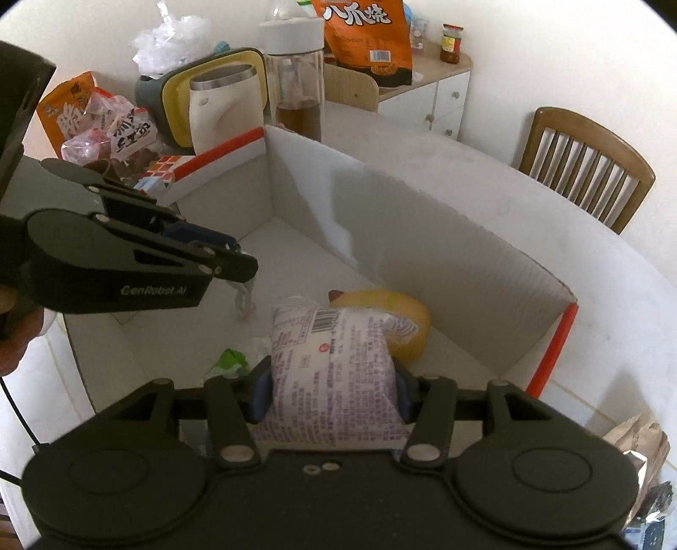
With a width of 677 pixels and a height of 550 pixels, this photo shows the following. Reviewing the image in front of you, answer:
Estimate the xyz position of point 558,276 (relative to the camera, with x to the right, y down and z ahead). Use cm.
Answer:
(24.8, -1.3, 27.9)

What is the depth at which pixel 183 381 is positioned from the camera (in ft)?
0.727

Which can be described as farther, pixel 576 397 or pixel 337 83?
pixel 337 83

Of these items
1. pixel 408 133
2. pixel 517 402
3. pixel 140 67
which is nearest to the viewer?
pixel 517 402

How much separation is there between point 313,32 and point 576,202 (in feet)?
3.161

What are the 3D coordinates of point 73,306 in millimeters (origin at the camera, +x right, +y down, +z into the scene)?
(-84, 6, 77)

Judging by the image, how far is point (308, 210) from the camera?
279 mm

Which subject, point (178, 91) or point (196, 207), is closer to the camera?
point (196, 207)

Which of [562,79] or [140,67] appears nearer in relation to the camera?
[140,67]

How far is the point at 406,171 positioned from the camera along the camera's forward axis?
385 mm

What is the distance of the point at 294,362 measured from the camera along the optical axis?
113 millimetres

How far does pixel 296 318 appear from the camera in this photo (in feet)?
0.436

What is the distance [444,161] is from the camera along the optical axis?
0.402 m

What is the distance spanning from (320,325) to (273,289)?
6.10 inches

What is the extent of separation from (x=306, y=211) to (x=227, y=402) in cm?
23.0

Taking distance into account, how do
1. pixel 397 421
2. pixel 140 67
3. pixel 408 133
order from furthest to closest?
1. pixel 408 133
2. pixel 140 67
3. pixel 397 421

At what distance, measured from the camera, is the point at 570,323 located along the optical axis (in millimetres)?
129

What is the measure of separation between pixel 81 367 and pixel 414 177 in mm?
391

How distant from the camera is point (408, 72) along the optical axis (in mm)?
483

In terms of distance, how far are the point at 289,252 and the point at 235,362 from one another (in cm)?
14.4

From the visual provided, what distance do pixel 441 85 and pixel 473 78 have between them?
0.285 m

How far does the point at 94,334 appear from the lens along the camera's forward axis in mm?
158

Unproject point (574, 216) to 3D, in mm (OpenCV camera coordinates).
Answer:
(345, -101, 339)
